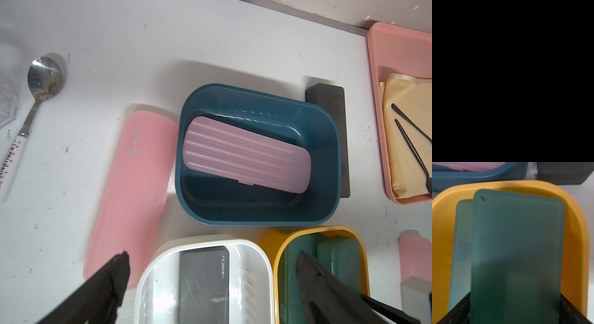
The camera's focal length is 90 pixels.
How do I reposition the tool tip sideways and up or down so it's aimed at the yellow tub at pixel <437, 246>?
Left: 88 mm; up: 38 mm
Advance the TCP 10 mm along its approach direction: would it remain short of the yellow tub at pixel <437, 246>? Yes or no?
Yes
